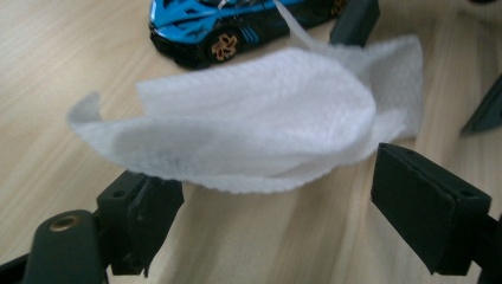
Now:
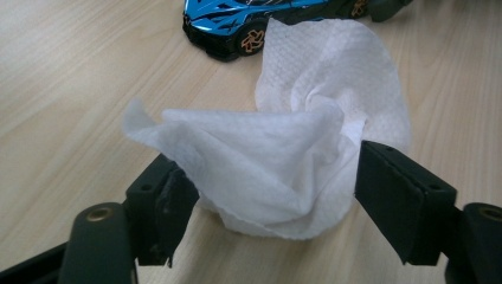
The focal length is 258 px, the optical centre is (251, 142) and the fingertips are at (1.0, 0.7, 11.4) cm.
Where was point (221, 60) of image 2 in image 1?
[192, 69]
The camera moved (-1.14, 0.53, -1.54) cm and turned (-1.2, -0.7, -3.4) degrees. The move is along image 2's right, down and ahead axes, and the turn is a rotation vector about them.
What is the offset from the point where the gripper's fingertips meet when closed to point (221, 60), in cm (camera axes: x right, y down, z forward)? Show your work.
Same point in image 1: (192, 69)
Lens distortion: small
With the camera's turn undone = (192, 69) rotated by (1.2, 0.7, 3.4) degrees = (200, 60)
Parallax in x = 200 − 221 = -21 px
Pixels from centre = 200 − 251 = -51 px
Depth = (focal length × move right − pixels from centre × move ahead) / parallax = (258 × (-1.14) − (-51) × (-1.54)) / (-21) = (-294.12 − 78.54) / (-21) = -372.66 / (-21) = 17.7 cm
Right of the camera = (x − centre x) × depth / focal length = (221 − 251) × 17.7 / 258 = -2.1 cm
Down from the camera = (y − centre y) × depth / focal length = (60 − 142) × 17.7 / 258 = -5.6 cm
From the fingertips = (right, down, depth) − fingertips = (-2.1, -5.6, 17.7) − (1.0, 0.7, 11.4) = (-3.1, -6.3, 6.3) cm
Would the fingertips close on that exact spot? no
